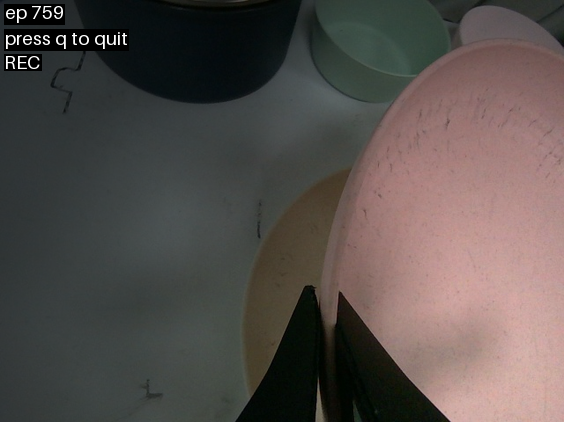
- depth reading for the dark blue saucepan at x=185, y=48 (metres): 0.210
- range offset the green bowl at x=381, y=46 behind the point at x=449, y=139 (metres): 0.184
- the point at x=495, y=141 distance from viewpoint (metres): 0.158
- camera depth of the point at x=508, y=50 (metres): 0.136
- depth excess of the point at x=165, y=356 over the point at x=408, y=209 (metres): 0.058
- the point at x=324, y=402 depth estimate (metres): 0.081
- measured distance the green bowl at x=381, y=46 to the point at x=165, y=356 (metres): 0.317
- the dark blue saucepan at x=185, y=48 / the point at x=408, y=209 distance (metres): 0.163
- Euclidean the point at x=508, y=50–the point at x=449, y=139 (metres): 0.039
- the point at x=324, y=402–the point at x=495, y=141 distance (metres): 0.140
